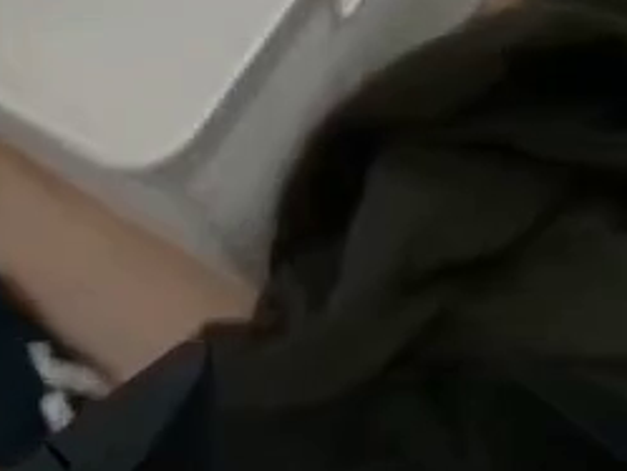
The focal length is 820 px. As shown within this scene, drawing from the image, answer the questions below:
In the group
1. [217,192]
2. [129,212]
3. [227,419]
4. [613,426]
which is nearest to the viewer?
[613,426]

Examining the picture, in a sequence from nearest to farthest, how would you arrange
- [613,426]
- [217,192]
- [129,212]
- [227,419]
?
[613,426] < [217,192] < [227,419] < [129,212]

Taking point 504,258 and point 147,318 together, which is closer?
point 504,258

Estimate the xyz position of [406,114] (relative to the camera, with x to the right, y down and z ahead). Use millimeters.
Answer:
(37, -49, 333)

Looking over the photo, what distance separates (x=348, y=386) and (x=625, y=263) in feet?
0.41

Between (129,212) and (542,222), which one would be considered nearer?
(542,222)

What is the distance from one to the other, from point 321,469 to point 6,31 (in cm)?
37.1

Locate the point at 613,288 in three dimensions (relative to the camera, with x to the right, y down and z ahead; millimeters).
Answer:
(122, 22, 340)

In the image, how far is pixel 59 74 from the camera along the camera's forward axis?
1.731ft

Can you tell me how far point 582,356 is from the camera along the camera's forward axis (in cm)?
32.5

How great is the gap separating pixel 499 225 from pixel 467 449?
9.6 cm

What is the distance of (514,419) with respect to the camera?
9.4cm

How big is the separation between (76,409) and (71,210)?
0.14 metres

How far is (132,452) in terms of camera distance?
2.79 inches

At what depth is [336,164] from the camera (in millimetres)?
356

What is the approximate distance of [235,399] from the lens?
0.34 m

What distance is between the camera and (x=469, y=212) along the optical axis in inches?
13.33

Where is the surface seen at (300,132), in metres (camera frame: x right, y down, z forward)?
(-0.006, -0.043, 0.341)

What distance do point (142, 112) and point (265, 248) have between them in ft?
0.56

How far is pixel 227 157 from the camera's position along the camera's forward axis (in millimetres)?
294

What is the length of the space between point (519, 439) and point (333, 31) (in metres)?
0.24

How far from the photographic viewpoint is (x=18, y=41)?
1.776 ft

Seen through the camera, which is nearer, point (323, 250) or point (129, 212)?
point (323, 250)
